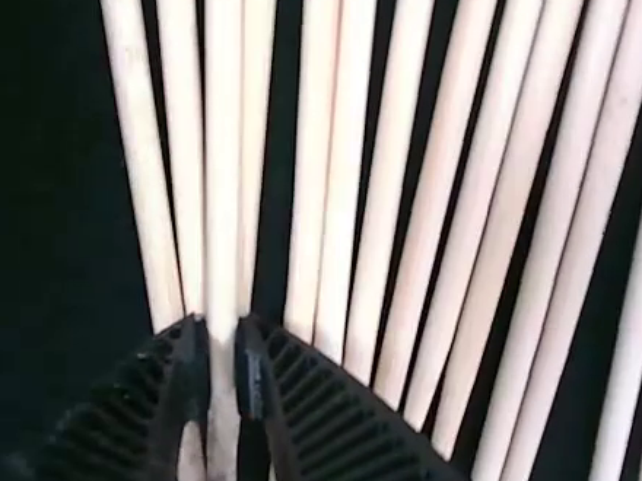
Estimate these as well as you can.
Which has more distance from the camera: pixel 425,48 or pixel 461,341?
Pixel 461,341.

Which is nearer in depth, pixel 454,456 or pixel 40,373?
Pixel 40,373.

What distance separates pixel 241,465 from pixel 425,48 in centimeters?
9.5 centimeters.

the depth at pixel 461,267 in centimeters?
13.1 centimeters.

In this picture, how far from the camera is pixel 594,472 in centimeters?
15.5 centimeters.

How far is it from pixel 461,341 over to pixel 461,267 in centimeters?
1.8 centimeters.

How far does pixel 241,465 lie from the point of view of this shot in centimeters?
14.6 centimeters.

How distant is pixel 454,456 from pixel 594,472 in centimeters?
3.2 centimeters.

